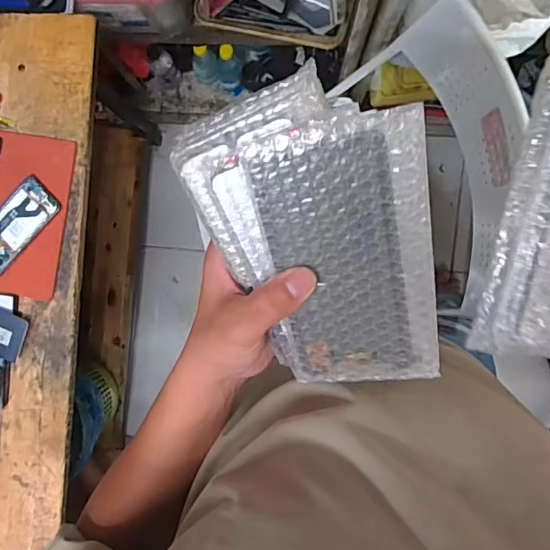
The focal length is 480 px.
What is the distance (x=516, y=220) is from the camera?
11.32 inches

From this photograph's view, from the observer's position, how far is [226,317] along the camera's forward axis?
0.304 metres

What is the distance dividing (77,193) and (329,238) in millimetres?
580

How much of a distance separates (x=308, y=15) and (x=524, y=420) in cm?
71.8

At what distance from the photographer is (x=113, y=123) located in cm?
125.9

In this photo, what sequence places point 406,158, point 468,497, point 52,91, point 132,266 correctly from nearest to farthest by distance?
point 406,158 → point 468,497 → point 52,91 → point 132,266

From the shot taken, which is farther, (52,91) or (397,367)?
(52,91)

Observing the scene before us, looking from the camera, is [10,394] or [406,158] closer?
[406,158]

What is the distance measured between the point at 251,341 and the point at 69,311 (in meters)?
0.537

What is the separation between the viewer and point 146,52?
3.525 ft

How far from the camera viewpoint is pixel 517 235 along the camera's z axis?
28.7 centimetres

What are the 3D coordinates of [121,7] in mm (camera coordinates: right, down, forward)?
(-253, -437, 776)

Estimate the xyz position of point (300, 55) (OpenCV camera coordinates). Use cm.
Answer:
(5.0, -47.5, 107.4)

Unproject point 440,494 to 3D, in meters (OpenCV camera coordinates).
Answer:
(0.088, 0.119, 0.270)

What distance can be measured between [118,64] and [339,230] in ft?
3.630

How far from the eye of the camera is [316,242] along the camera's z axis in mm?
273

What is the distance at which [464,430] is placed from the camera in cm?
30.9

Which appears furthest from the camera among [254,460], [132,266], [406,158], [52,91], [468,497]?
[132,266]

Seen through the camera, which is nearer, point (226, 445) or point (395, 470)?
point (395, 470)

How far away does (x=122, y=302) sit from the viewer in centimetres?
128.3

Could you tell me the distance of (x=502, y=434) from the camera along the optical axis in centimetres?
31.1

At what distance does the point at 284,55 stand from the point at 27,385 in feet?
3.006

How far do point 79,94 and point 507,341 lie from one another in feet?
2.231
